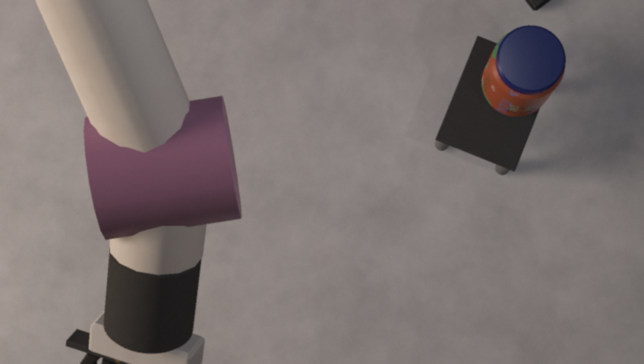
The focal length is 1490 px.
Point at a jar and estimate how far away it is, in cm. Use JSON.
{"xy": [523, 70], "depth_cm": 130.9}
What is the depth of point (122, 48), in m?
1.002
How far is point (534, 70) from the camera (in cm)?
130.9
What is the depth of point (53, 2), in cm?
98.9
